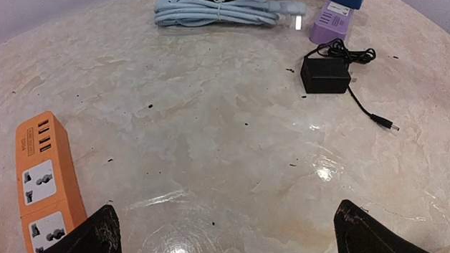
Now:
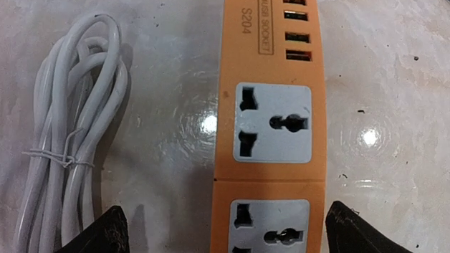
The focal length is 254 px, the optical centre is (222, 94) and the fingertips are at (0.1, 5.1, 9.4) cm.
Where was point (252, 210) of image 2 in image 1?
[37, 226]
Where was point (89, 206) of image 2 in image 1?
out of view
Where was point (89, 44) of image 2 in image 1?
out of view
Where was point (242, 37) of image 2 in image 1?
[22, 152]
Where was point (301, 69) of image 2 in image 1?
[46, 153]
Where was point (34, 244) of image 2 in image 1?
out of view
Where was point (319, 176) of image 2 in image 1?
[62, 197]
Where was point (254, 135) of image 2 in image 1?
[31, 191]
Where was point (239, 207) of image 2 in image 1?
[32, 226]
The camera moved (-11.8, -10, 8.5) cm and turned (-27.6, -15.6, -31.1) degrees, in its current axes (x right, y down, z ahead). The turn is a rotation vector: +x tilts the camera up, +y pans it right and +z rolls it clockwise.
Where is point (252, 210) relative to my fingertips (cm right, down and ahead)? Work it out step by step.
Same point in image 1: (37, 226)
Lens distortion: noticeable, but triangulation still works here
With the camera's turn undone = (37, 226) rotated by (27.6, 15.6, 31.1) degrees = (127, 14)
Disparity in y = 14 - 210 = -196 px
Pixels from centre = 14 - 94 = -80 px
Depth = (focal length * move down - pixels from centre * move ahead) / disparity = (254 * (-10) - (-80) * 8.5) / (-196) = (-2540 - (-680)) / (-196) = -1860 / (-196) = 9.5 cm
Right of the camera ~ 1.2 cm
Down from the camera ~ 4.7 cm
From the fingertips = (right, down, depth) - fingertips = (1.2, 4.7, 9.5) - (0.1, 5.1, 9.4) = (1.1, -0.4, 0.1) cm
Between the fingers? yes
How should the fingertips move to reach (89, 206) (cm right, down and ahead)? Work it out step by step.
Same point in image 1: out of view, so can't triangulate
Depth by eye ~ 10.9 cm
Right of the camera ~ -6.8 cm
Down from the camera ~ 5.7 cm
From the fingertips = (right, down, depth) - fingertips = (-6.8, 5.7, 10.9) - (0.1, 5.1, 9.4) = (-6.9, 0.6, 1.5) cm
Between the fingers? no
